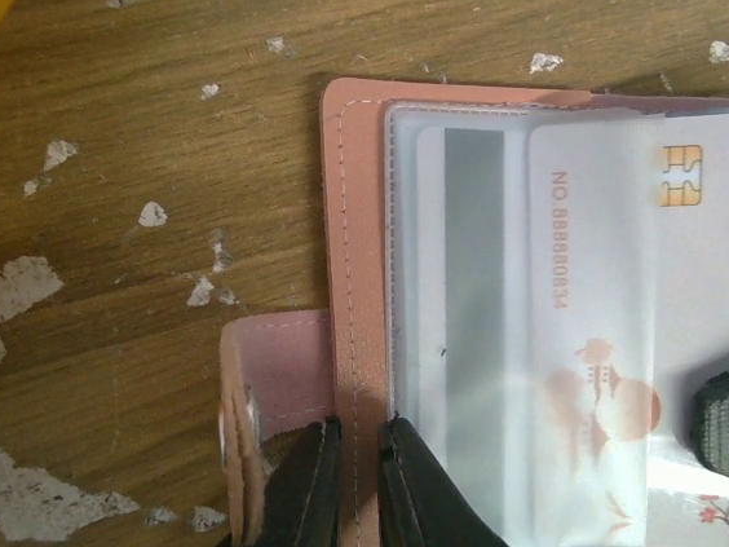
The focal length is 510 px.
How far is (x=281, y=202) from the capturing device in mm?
94

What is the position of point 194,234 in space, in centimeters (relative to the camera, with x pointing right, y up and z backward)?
(-3.0, 0.7, -9.0)

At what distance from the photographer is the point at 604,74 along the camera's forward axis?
0.371 feet

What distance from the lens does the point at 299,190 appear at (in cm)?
9.5

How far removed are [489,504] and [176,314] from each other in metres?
0.072

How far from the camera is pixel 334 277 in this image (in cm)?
9.5

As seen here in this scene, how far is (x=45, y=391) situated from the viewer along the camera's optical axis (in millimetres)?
84

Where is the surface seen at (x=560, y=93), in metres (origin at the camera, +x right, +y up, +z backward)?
(0.042, 0.038, -0.108)

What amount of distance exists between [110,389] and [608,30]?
126 millimetres

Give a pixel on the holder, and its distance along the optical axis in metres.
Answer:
(354, 216), 0.095 metres

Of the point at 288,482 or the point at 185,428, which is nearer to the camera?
the point at 288,482

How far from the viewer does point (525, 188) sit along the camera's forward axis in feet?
0.329

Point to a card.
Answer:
[590, 281]

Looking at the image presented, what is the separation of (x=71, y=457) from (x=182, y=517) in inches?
0.87

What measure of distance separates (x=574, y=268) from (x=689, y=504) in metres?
0.056

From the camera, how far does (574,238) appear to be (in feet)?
0.329

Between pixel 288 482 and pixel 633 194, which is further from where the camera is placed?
pixel 633 194

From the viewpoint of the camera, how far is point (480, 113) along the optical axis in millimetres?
101
